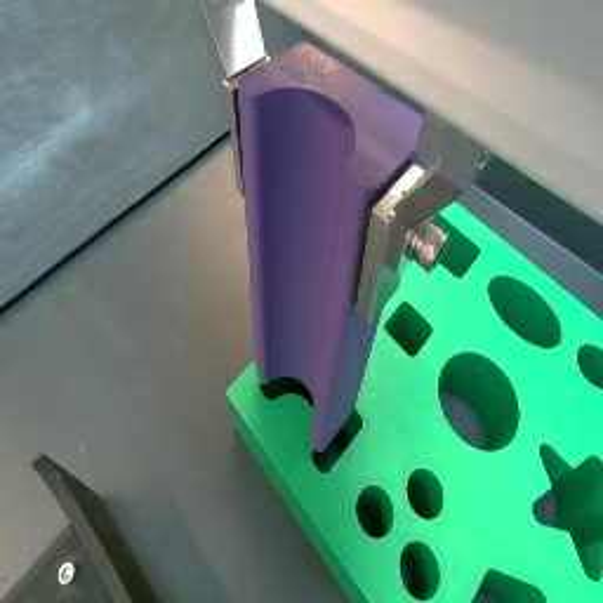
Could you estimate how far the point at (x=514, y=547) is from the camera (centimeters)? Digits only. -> 20.4
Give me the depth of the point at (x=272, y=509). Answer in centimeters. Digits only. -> 25.8
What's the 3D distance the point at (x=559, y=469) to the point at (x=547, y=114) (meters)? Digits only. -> 0.235
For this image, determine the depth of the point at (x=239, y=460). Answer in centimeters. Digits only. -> 27.3
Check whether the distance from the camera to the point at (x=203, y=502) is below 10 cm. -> No
